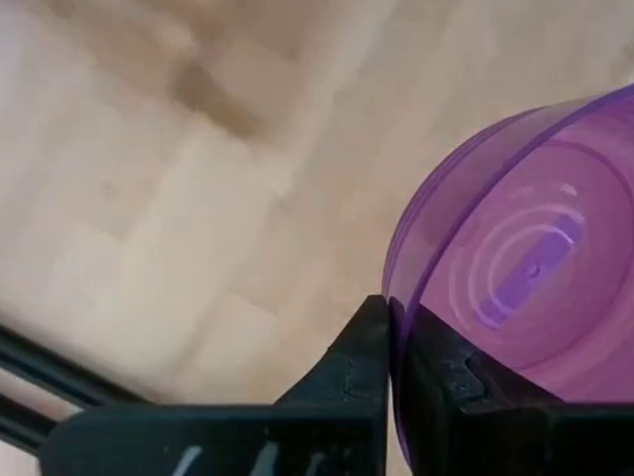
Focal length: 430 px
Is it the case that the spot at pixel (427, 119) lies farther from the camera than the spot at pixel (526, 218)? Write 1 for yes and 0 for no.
1
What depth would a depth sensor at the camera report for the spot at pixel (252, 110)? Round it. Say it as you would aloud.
thirty-five centimetres
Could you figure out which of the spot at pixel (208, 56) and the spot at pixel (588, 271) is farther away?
the spot at pixel (208, 56)
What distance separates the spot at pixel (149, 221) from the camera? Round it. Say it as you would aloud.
thirty-seven centimetres
